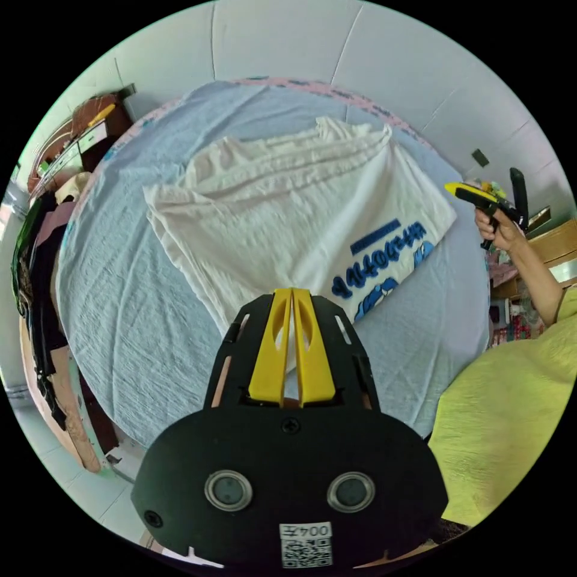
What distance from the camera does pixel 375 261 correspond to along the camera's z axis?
0.23 m

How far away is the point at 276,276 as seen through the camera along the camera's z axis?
0.21m

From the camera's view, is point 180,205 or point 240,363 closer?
point 240,363

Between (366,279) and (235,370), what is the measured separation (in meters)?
0.21

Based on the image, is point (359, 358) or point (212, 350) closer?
point (359, 358)

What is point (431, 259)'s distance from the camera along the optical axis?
0.26 m

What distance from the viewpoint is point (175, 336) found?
0.607 ft

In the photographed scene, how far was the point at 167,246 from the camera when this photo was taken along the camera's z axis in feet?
0.62

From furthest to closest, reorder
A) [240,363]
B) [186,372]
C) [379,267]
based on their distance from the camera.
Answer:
[379,267], [186,372], [240,363]

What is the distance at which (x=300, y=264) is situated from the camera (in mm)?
214

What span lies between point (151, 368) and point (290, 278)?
23.0 cm

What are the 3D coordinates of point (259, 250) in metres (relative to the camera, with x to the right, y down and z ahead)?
(-0.038, -0.055, 0.209)

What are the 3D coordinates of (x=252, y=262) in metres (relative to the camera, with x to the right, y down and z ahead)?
(-0.047, -0.039, 0.206)

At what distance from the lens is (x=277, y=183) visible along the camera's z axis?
223 millimetres

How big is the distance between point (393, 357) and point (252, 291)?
226mm

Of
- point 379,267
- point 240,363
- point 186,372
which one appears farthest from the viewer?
point 379,267

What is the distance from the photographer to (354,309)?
219 millimetres

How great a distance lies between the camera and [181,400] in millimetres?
172

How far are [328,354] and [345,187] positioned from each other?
0.901ft

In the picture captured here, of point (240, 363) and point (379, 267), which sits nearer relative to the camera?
point (240, 363)

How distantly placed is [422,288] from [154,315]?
419mm

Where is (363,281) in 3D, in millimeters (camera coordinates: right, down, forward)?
(103, -18, 225)

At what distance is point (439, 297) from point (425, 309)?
5.5 cm
